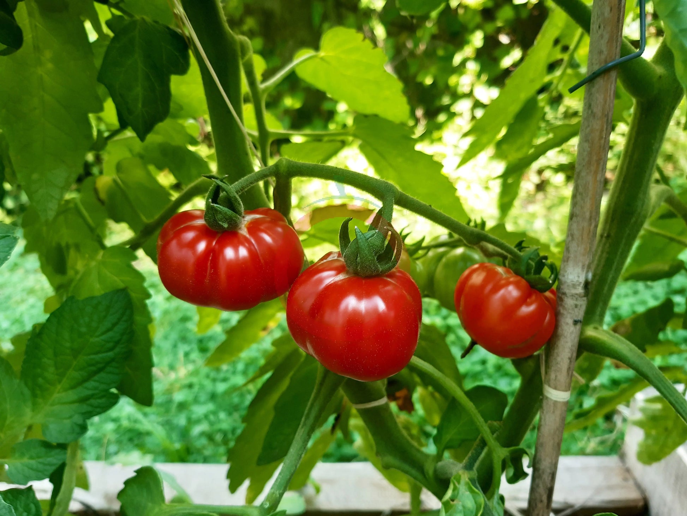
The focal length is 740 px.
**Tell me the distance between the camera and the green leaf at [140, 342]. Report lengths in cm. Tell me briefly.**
Roughly 41.9 centimeters.

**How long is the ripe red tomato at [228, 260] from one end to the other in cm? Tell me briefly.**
About 7.0 centimeters, I think.

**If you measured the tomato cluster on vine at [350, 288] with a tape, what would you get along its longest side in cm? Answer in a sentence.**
It comes to about 19.1 centimeters.

